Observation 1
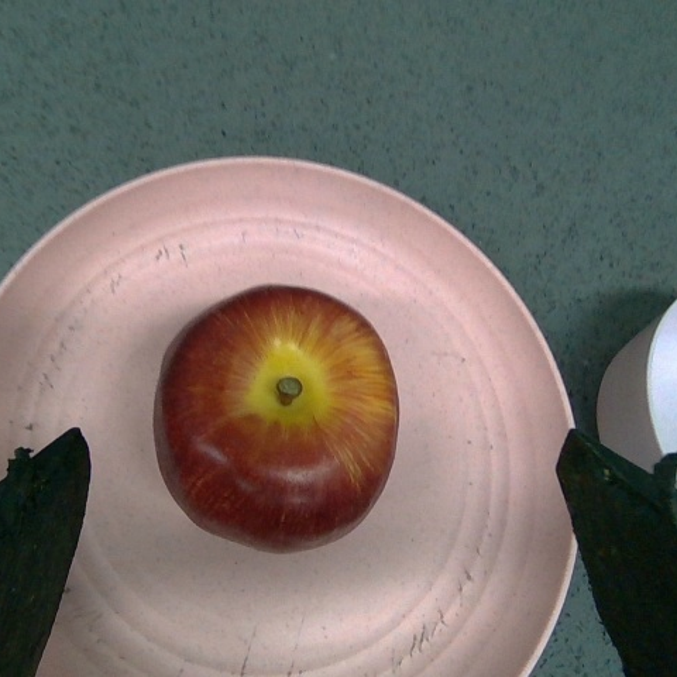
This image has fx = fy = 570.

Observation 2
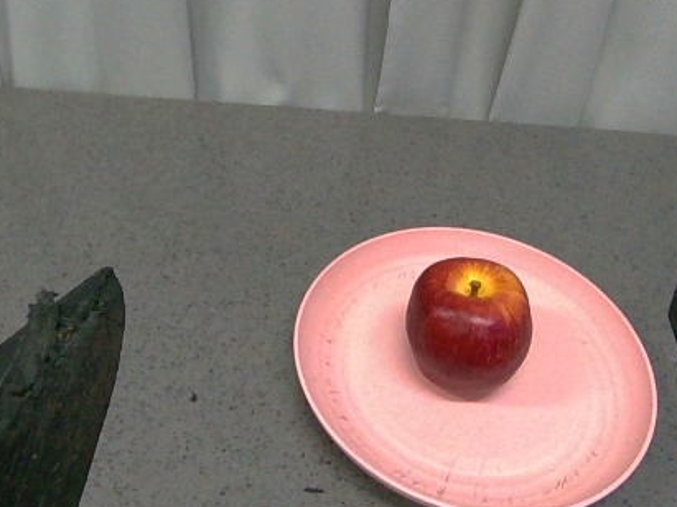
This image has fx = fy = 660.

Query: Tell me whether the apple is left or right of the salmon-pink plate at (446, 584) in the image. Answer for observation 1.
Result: left
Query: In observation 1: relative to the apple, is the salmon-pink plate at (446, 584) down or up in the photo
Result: down
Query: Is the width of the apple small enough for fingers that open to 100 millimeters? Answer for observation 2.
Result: yes
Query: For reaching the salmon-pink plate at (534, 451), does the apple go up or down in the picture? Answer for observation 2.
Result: down
